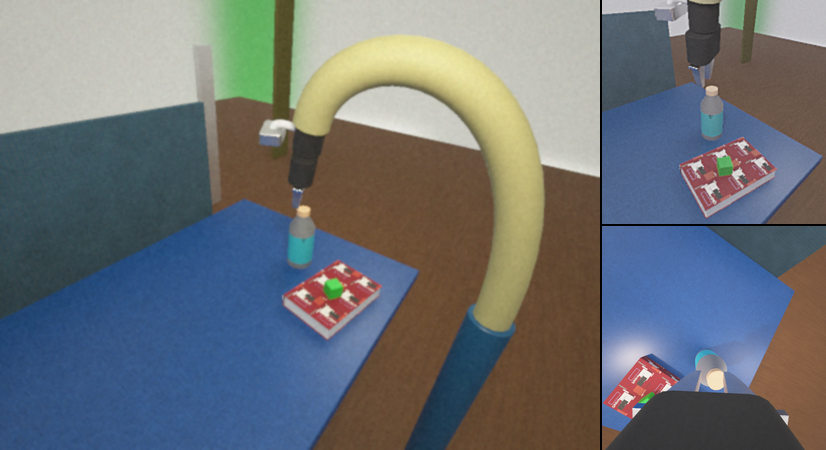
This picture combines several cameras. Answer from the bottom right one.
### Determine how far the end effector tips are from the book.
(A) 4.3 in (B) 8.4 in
(B)

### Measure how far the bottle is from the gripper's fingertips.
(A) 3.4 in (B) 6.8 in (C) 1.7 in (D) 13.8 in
(C)

